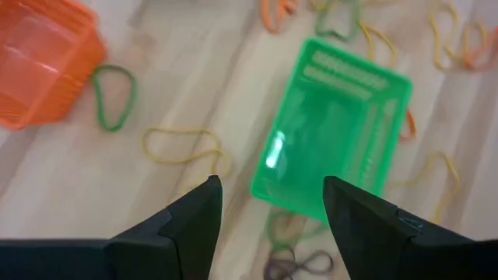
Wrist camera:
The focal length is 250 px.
Operator: To set a cup down as far from the green basket at [332, 137] as possible, which side of the image should it go on, right or left? Return JSON.
Robot: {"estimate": "left"}
Operator: If this photo were rotated a quarter turn anticlockwise, which part would the green basket at [332, 137] end up in, bottom or top? Return JSON.
Robot: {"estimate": "top"}
